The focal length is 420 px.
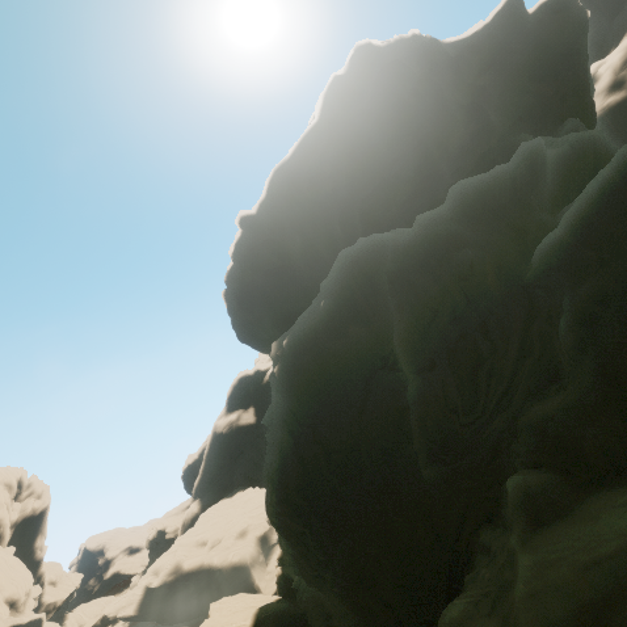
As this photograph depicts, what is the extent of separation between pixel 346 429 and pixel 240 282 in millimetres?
31839

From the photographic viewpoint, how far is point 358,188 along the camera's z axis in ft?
117

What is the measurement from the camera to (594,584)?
34.5ft

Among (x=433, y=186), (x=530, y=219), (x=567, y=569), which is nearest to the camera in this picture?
(x=567, y=569)

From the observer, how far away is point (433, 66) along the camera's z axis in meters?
37.6

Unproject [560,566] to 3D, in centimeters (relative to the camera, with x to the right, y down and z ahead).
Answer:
(681, 690, 1140)

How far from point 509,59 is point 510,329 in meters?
34.8

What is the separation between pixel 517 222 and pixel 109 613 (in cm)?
9445

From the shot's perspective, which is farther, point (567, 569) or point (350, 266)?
point (350, 266)

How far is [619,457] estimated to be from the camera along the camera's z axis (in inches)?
533

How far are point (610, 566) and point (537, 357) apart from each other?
8981 millimetres

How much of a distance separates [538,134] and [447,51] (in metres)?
11.8

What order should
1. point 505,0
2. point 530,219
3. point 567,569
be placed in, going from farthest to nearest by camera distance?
point 505,0, point 530,219, point 567,569

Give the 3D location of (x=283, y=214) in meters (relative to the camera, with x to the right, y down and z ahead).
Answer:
(-2.92, -10.32, 43.19)

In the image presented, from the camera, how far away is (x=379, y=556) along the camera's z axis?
63.4 ft

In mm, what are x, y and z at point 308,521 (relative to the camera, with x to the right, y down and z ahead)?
(-140, 9616, 20015)

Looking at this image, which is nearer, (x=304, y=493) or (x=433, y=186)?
(x=304, y=493)

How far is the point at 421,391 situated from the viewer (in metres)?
17.8

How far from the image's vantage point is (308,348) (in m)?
20.0

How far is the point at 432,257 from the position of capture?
748 inches

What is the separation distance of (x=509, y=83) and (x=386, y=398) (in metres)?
35.8

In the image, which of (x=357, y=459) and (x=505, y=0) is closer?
(x=357, y=459)

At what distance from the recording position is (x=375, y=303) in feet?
65.3
